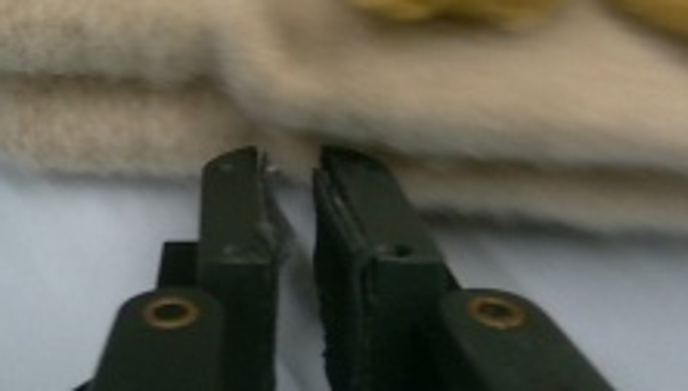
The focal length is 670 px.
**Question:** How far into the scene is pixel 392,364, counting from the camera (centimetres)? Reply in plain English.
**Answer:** 7.5 cm.

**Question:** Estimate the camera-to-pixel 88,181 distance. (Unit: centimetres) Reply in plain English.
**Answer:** Close to 12.1 cm.

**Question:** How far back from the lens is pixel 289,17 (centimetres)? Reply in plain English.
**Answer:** Estimated at 9.5 cm.

